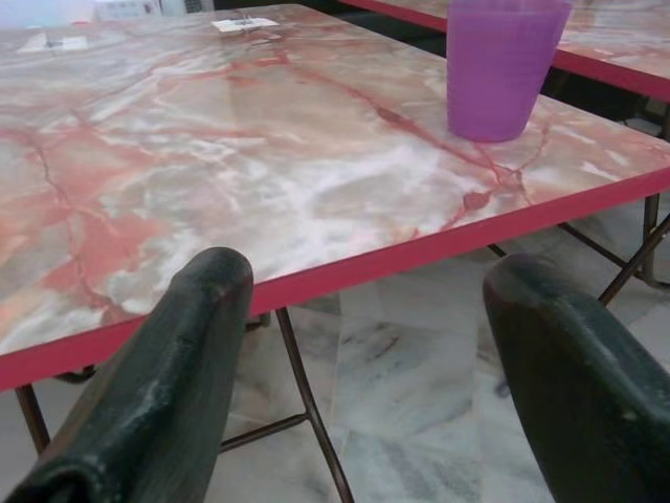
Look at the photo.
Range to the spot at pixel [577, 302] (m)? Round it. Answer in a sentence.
The spot at pixel [577, 302] has a depth from the camera of 0.07 m.
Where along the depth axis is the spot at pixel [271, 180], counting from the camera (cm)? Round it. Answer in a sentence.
The distance from the camera to the spot at pixel [271, 180] is 26 cm.
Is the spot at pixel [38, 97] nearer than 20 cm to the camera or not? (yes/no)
No.
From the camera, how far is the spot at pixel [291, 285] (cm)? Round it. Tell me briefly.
The depth of the spot at pixel [291, 285] is 19 cm.
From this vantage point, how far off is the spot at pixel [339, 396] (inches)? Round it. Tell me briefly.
The depth of the spot at pixel [339, 396] is 37 in.
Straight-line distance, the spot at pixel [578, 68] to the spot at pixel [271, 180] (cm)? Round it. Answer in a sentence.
In the real scene, the spot at pixel [578, 68] and the spot at pixel [271, 180] are separated by 37 cm, point to point.
